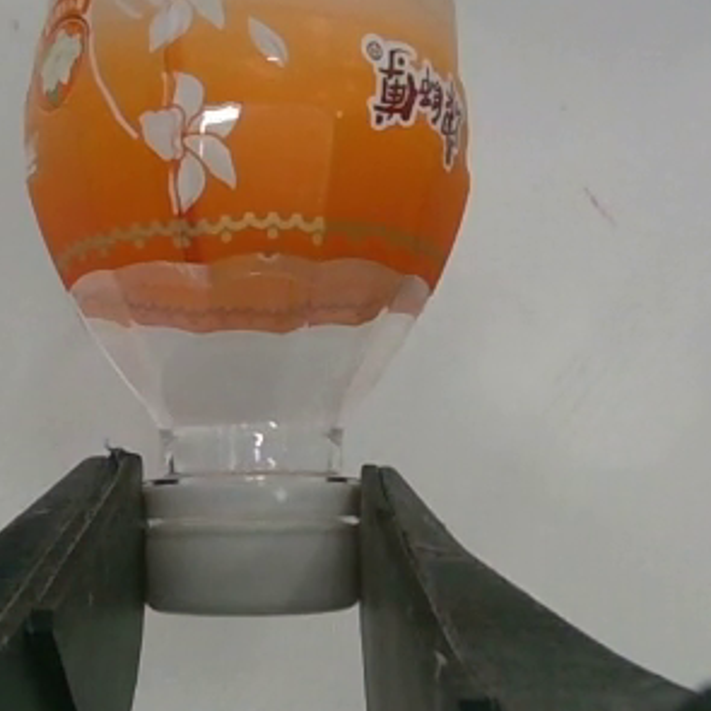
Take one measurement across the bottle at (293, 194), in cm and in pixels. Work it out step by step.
True span: about 5.9 cm
Edges: (30, 194), (466, 194)
Apparent span = 466 - 30 = 436 px
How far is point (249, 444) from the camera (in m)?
0.137
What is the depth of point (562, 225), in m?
0.344
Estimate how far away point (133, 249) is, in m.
0.132
